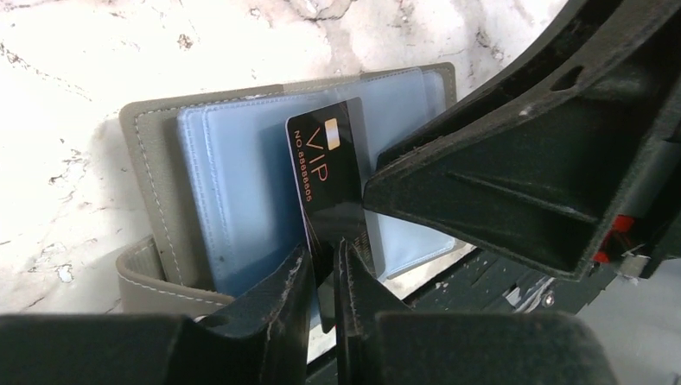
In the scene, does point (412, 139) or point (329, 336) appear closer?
point (412, 139)

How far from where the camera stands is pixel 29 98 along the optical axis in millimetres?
109

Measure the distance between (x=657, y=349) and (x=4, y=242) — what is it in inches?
27.05

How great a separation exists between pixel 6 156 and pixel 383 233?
0.136 m

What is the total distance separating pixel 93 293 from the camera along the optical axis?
12.3 cm

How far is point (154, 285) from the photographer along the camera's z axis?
113 mm

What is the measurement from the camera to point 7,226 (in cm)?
10.9

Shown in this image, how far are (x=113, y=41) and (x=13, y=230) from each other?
0.064 metres

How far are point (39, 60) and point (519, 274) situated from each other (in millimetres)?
293

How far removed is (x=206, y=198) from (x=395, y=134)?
92 millimetres

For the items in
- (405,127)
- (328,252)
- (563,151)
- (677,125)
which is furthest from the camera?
(405,127)

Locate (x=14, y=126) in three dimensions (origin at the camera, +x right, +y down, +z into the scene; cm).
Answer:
(-9.3, -1.9, 10.8)

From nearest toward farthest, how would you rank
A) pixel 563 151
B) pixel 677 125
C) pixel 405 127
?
pixel 677 125
pixel 563 151
pixel 405 127

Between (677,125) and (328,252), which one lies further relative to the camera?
(328,252)

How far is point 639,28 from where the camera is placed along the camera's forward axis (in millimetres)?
90

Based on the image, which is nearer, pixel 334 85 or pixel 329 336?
pixel 334 85

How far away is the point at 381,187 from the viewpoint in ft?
0.471

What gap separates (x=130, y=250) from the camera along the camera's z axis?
0.124 metres

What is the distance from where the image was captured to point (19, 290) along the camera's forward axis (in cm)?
11.2

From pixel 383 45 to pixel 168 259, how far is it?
0.132 metres

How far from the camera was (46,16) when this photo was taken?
109mm

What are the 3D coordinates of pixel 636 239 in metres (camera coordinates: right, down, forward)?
(0.095, 0.015, 0.117)

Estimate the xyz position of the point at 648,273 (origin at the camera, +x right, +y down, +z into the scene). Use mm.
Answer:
(99, 26, 117)
